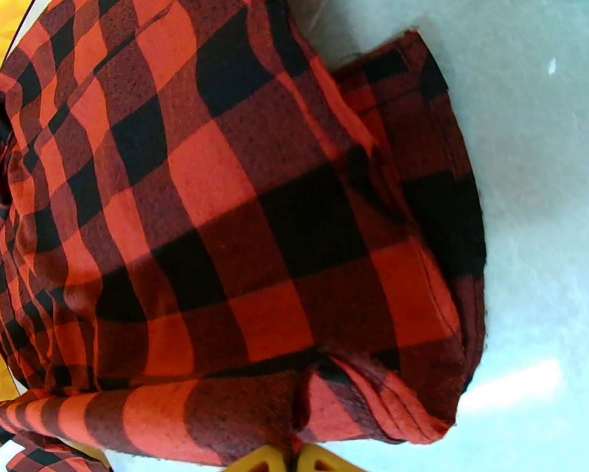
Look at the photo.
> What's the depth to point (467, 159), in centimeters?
12 cm
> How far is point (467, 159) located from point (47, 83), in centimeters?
31 cm
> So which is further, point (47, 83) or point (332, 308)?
point (47, 83)
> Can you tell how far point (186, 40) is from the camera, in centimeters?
17 cm
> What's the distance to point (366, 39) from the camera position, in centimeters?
13 cm
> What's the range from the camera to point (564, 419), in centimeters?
11 cm
